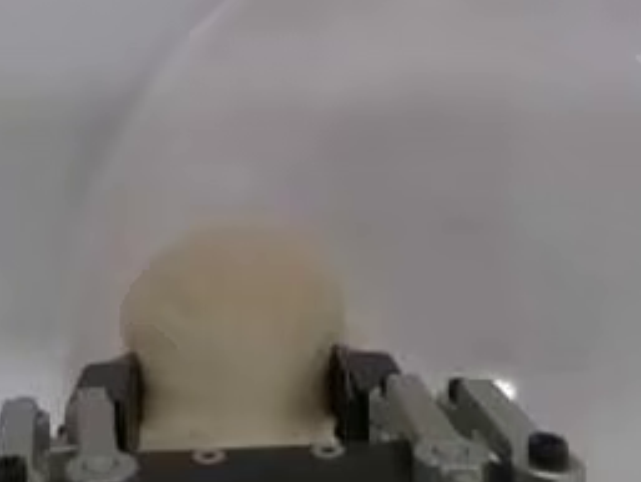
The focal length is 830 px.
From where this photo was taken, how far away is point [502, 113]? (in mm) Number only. 301
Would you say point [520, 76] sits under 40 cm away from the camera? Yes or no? yes
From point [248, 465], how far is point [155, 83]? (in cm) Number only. 15.7
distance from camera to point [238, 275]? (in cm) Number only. 22.2
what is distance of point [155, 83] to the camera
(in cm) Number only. 27.8
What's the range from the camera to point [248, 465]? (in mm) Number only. 161
